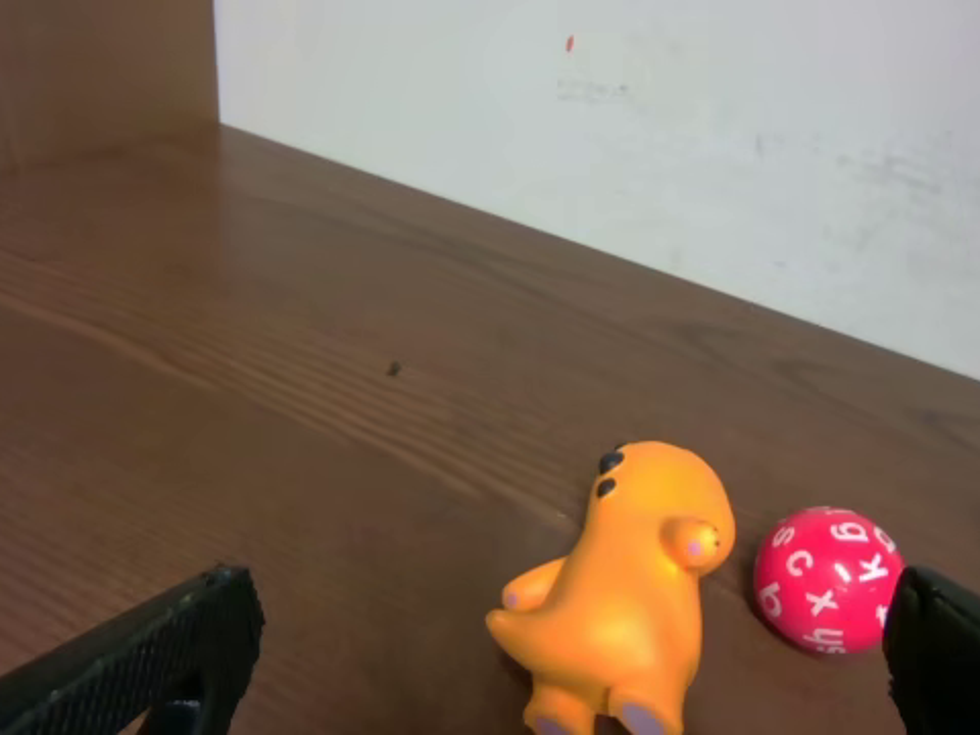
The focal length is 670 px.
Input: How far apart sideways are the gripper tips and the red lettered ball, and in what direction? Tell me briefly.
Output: Roughly 11.4 cm right.
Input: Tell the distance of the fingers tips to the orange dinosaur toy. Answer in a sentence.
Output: I'd put it at 14.6 cm.
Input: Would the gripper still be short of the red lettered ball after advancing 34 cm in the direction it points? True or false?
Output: False
